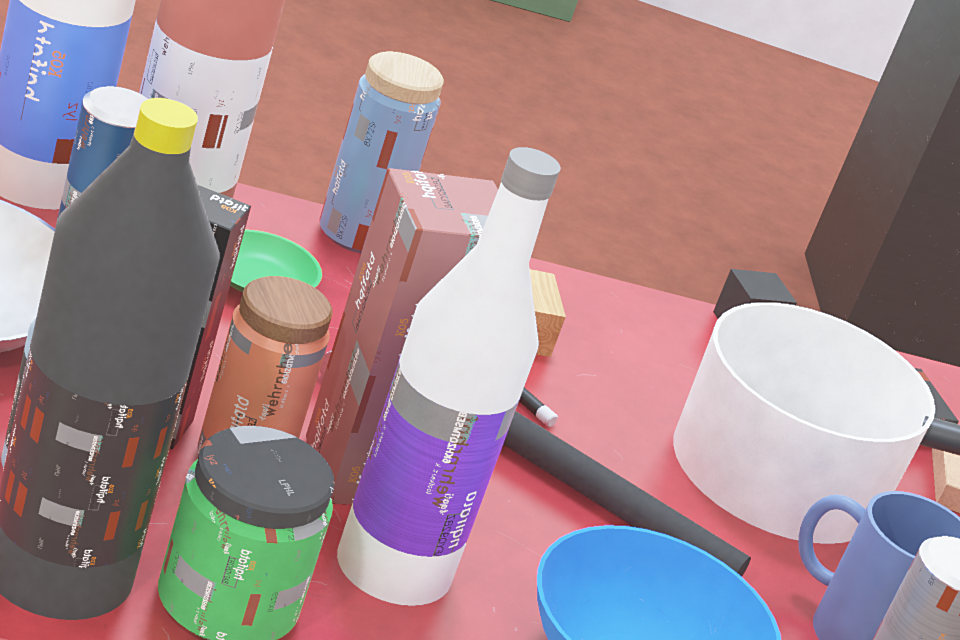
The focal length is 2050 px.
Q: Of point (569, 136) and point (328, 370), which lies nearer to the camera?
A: Point (328, 370)
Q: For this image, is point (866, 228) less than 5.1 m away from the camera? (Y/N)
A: Y
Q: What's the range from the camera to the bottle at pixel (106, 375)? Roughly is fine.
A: Around 1.1 m
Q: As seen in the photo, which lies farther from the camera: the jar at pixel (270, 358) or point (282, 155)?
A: Point (282, 155)
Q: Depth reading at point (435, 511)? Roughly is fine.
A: Around 1.2 m
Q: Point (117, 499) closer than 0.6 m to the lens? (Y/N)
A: N
